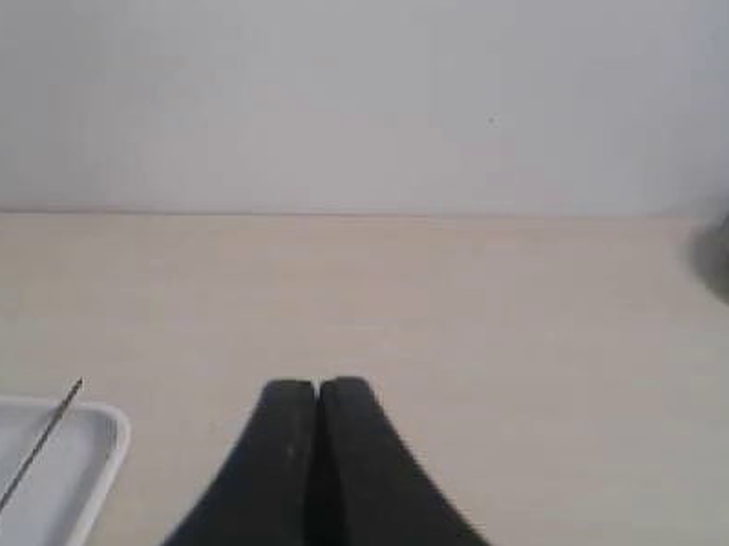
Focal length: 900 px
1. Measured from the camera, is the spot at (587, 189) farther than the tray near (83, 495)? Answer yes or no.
yes
